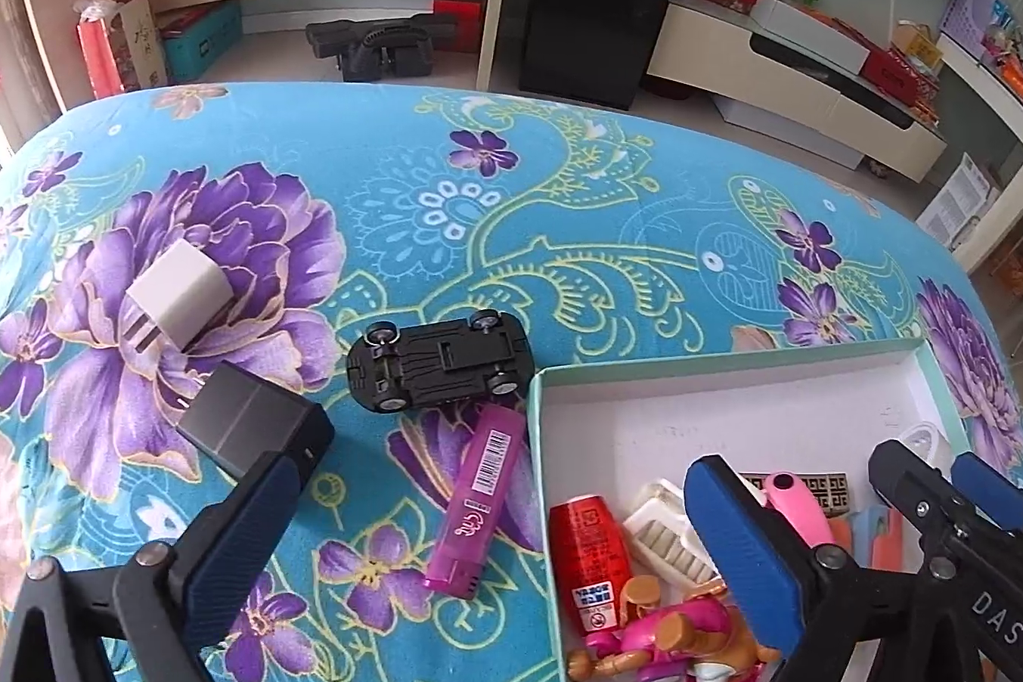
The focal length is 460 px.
1. I want to know how far the white box near (775, 16) is from the camera. Give it in inches. Round it.
36 in
2. How far does the white charger near (183, 289) sit from the black toy car near (435, 364), in inches? Round it.
5 in
3. I want the one farther from the camera, the purple tube near (456, 565) or the black toy car near (435, 364).
the black toy car
4. What is the longest dimension of the black toy car near (435, 364), in inches? Round it.
3 in
5. Give an estimate of the distance between the purple tube near (456, 565) and the white box near (775, 16). Give it in inches. Round it.
58 in
